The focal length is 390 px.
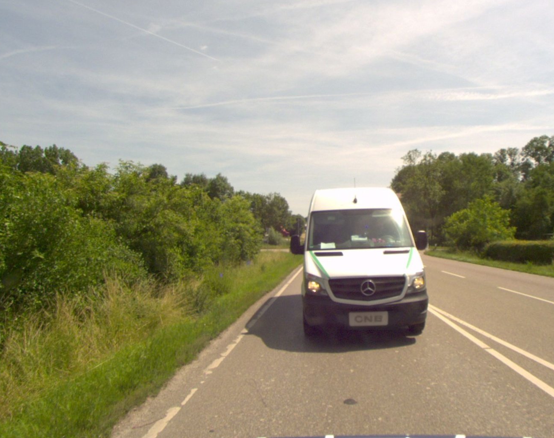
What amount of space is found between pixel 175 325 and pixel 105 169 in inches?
191

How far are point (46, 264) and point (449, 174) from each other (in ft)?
204

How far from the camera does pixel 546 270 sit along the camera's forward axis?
16686 millimetres

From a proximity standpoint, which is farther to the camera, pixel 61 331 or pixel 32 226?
pixel 61 331

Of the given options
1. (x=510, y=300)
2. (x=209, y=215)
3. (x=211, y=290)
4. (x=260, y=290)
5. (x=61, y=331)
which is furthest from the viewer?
(x=209, y=215)

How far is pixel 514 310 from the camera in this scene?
25.9 feet

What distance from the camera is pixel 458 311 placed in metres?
7.94

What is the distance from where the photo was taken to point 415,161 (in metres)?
63.2

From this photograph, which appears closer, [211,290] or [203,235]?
[211,290]

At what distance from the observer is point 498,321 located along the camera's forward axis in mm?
6883

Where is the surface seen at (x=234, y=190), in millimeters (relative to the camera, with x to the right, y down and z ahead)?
(-7797, -5575, 79845)

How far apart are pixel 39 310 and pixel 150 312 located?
2.86 metres

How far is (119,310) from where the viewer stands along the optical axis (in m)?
7.97

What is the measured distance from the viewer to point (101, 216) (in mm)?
11301

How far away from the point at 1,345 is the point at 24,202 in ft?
7.79

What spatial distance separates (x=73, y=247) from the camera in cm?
647

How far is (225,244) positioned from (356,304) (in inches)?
595

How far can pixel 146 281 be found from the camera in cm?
1190

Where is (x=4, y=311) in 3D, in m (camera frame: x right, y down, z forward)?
(-3.77, 1.34, 6.03)

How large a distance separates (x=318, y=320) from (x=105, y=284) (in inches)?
208

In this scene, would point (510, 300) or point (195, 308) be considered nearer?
point (510, 300)

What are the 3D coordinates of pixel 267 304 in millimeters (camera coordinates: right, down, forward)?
(-159, 2238, 10102)

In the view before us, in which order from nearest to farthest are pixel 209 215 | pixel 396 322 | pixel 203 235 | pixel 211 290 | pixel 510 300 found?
pixel 396 322 → pixel 510 300 → pixel 211 290 → pixel 203 235 → pixel 209 215
